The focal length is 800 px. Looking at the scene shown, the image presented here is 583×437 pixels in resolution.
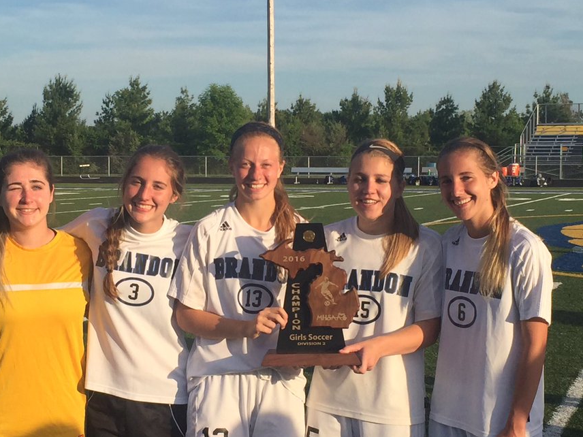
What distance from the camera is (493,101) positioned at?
5851cm

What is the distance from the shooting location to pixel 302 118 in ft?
231

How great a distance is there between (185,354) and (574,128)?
167ft

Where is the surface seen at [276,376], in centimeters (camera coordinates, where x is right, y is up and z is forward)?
(-5, -51, 258)

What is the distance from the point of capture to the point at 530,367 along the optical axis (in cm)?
243

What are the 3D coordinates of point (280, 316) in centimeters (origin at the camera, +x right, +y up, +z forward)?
(-3, -30, 244)

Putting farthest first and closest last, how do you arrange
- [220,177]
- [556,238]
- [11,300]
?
[220,177] > [556,238] > [11,300]

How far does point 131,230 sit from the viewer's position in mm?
2759

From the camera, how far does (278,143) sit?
274 cm

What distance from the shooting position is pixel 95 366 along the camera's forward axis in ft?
8.74

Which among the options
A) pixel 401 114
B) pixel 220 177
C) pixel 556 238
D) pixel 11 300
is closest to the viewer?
pixel 11 300

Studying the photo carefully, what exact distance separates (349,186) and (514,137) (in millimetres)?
56077

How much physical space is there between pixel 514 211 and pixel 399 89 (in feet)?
143

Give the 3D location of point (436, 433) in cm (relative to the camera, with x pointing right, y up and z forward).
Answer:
(47, -70, 260)

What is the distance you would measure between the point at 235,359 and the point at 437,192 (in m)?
29.4

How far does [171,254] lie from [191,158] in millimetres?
47042

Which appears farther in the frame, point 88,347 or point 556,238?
point 556,238

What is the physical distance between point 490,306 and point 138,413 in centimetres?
119

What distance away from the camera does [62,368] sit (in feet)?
8.42

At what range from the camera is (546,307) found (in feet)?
8.04

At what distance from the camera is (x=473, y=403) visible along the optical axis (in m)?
2.51

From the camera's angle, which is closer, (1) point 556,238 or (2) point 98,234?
(2) point 98,234

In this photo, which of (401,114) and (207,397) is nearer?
(207,397)
